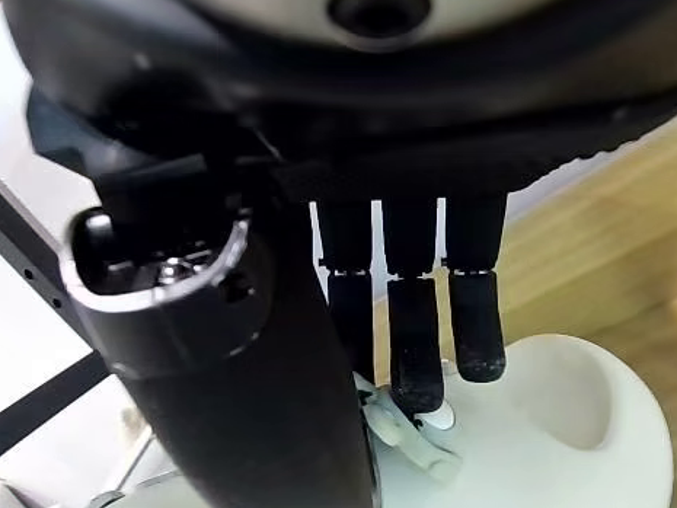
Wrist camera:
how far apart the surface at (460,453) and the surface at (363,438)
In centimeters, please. approximately 5.6 centimeters
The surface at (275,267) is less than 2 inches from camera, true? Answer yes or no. no
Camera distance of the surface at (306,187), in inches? approximately 2.5 inches
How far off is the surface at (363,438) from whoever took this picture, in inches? approximately 3.1 inches
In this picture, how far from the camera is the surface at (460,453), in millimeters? approximately 120 millimeters
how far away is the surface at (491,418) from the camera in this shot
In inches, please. approximately 5.3 inches
